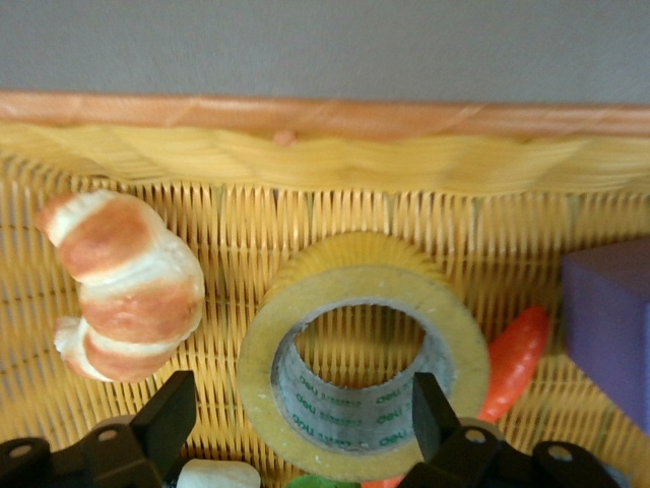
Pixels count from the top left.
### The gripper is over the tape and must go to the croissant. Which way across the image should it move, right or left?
left

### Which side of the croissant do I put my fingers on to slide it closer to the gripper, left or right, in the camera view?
left

